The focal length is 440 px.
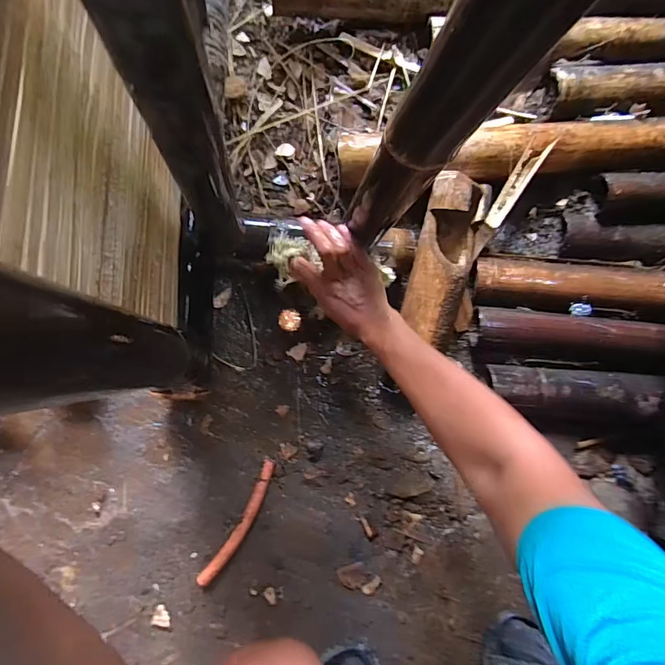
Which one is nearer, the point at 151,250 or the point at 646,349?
the point at 151,250

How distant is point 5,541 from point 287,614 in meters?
0.403

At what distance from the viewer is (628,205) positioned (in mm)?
673

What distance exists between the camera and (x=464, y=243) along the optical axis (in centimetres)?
66.4

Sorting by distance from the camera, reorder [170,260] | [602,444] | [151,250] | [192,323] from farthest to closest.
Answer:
[602,444]
[192,323]
[170,260]
[151,250]

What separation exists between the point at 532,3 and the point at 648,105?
64.0 cm

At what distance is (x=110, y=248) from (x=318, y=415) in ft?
1.353

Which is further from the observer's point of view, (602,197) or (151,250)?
(602,197)

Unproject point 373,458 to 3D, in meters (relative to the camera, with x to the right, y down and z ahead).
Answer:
(0.063, 0.191, 0.669)

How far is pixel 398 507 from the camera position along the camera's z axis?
658mm

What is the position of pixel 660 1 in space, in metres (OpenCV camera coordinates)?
(0.491, -0.496, 0.661)

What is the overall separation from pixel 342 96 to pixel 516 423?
1.927ft

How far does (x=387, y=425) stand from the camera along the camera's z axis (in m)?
0.681

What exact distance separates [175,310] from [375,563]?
45.4cm

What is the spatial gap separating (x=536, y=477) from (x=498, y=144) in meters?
0.493

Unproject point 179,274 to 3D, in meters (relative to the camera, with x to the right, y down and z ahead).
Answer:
(-0.202, -0.077, 0.584)

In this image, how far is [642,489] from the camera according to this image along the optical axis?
678 millimetres

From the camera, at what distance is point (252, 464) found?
2.165 ft

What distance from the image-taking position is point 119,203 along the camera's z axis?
355mm

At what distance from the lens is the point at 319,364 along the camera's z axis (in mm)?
683

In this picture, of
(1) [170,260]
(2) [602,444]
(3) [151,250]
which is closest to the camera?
(3) [151,250]

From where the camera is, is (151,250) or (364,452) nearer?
(151,250)

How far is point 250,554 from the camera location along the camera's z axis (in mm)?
637
